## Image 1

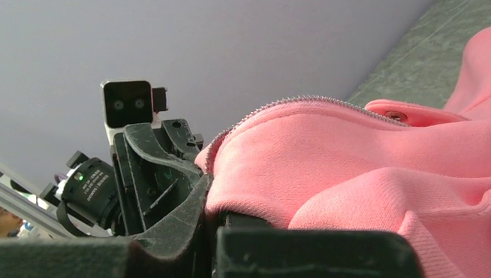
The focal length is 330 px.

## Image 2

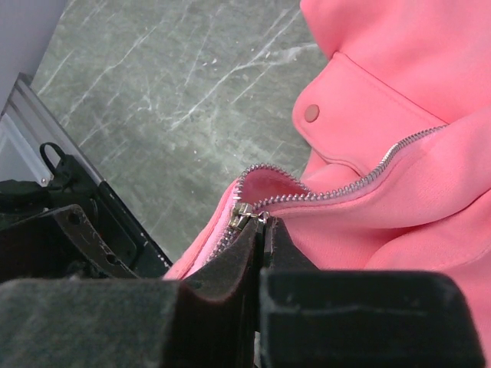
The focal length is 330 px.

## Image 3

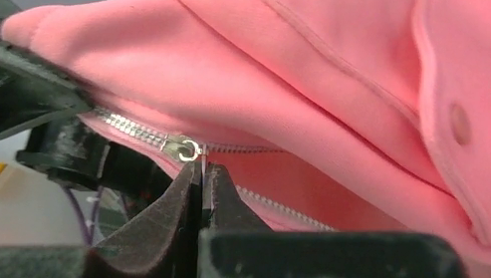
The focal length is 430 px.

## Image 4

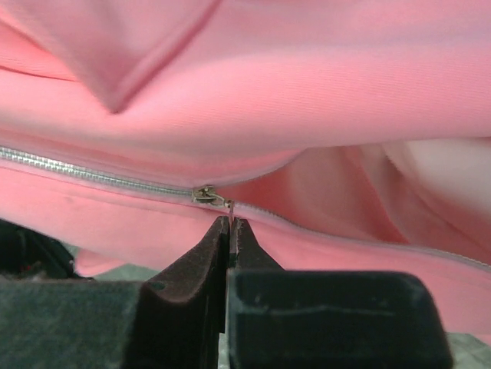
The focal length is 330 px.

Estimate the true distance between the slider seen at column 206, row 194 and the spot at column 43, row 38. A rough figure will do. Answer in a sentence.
The real-world distance between the slider seen at column 206, row 194 and the spot at column 43, row 38 is approximately 98 millimetres.

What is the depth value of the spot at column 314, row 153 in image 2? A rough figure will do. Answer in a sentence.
From the lens, the spot at column 314, row 153 in image 2 is about 277 millimetres away.

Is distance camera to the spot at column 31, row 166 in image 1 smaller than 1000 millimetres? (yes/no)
Yes.

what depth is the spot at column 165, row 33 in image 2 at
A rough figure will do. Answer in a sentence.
The distance from the camera to the spot at column 165, row 33 in image 2 comes out to 414 millimetres.

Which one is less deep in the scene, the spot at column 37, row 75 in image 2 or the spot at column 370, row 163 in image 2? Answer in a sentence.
Of the two, the spot at column 37, row 75 in image 2 and the spot at column 370, row 163 in image 2, the one nearest the camera is the spot at column 370, row 163 in image 2.

